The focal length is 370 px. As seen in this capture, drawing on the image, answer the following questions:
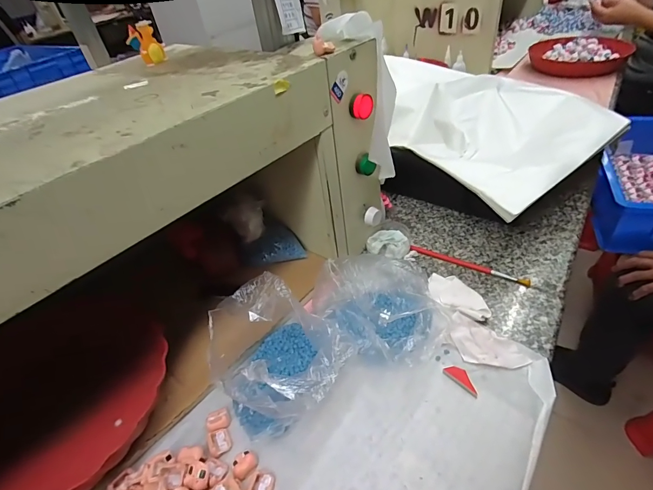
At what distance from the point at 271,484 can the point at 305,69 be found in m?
0.385

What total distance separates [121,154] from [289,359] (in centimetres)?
27.8

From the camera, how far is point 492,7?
3.234ft

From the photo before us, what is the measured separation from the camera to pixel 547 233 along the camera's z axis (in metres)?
0.553

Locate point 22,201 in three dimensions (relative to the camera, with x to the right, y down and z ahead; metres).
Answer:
(-0.181, -0.026, 0.218)

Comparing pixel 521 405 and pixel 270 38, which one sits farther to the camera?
pixel 270 38

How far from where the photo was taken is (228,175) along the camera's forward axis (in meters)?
0.324

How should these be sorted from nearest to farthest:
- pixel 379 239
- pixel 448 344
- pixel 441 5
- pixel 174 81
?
1. pixel 174 81
2. pixel 448 344
3. pixel 379 239
4. pixel 441 5

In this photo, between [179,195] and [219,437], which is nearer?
[179,195]

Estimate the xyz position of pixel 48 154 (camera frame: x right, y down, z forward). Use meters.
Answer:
(-0.199, -0.065, 0.262)

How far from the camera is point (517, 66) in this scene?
111.9 centimetres

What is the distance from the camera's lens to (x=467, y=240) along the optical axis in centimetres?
56.0

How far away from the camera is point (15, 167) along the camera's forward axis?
25.2cm

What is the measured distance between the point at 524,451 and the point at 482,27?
3.575ft

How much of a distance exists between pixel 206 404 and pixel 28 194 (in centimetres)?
28.4

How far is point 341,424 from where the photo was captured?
0.360 meters

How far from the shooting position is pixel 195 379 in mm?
415

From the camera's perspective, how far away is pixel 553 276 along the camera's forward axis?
48.7 cm

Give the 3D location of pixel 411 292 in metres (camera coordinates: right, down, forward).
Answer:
(0.090, 0.051, 0.388)

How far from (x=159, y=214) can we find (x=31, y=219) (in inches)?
3.13

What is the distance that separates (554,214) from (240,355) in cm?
52.2

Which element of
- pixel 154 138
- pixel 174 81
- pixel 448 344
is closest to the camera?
pixel 154 138
